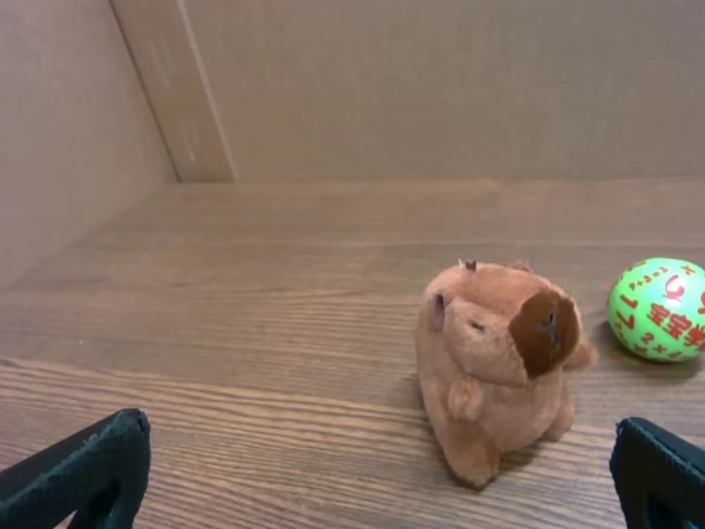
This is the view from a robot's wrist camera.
| sideways alignment to the brown plush animal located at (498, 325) | 51 mm to the right |
| end effector tip to the green ball distance | 247 mm |
| the brown plush animal axial distance ahead of gripper | 108 mm |
